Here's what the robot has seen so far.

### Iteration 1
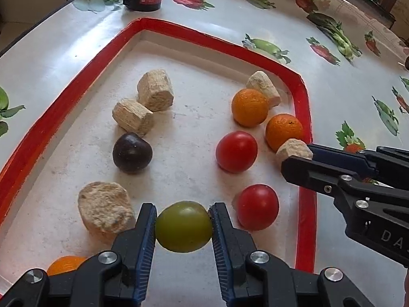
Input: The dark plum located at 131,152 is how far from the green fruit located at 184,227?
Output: My estimate is 73 millimeters.

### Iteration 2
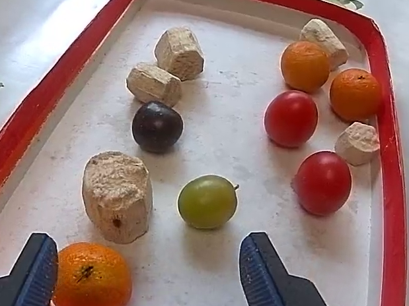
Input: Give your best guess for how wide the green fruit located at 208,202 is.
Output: It measures about 28 millimeters.
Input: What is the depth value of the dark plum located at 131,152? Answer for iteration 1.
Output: The depth is 164 millimeters.
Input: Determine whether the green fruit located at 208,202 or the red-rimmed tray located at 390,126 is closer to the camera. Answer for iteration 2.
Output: Pretty sure it's the green fruit.
